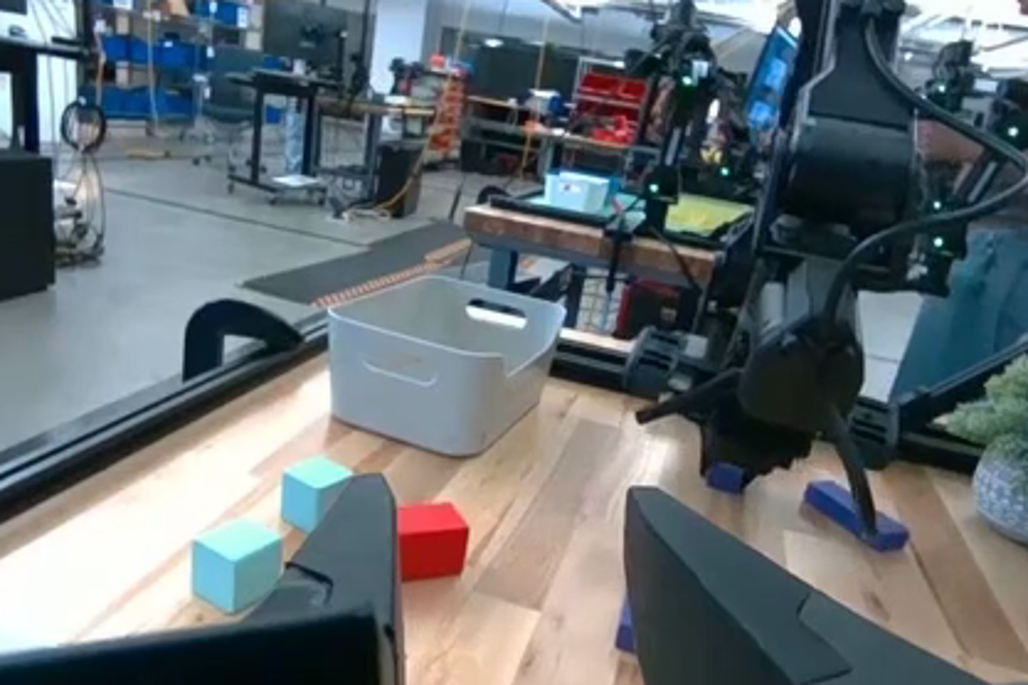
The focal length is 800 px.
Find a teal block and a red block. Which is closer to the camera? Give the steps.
Teal block: pixel (240, 545), depth ~ 37.2 cm
Red block: pixel (432, 528), depth ~ 41.5 cm
Comparison: 37.2 < 41.5
Answer: teal block
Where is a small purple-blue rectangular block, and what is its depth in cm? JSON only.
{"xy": [827, 496], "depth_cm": 57.7}
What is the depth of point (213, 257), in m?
4.09
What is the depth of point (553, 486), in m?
0.55
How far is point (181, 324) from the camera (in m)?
3.25
